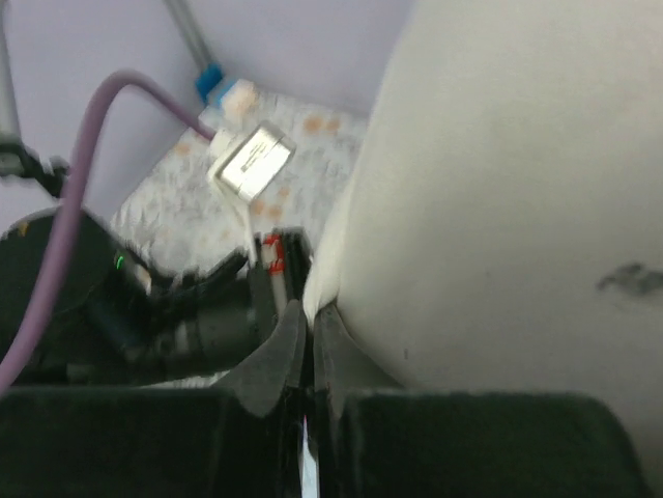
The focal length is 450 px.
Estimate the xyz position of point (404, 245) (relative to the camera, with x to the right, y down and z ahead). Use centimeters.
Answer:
(2.1, -0.1, 13.3)

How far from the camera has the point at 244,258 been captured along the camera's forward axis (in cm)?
24.1

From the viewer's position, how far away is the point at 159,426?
32 millimetres

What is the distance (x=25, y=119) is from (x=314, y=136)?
46.5 cm

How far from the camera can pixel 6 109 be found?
1.299 ft

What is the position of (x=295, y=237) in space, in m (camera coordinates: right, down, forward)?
(-0.019, -0.006, 0.236)

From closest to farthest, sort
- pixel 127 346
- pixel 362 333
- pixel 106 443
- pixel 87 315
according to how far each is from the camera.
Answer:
1. pixel 106 443
2. pixel 362 333
3. pixel 87 315
4. pixel 127 346

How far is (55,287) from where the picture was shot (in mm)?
164

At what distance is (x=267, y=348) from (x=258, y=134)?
0.518 ft

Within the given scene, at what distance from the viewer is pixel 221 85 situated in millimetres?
889

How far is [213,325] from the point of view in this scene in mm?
230

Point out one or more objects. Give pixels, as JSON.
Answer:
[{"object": "pillow", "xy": [544, 187]}]

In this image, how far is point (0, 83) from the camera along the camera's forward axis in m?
0.40

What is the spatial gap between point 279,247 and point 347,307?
0.10 m

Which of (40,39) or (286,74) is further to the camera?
(286,74)

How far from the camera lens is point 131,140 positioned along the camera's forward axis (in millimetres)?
851

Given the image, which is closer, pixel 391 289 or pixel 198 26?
pixel 391 289

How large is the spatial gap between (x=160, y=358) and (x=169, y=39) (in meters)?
0.80
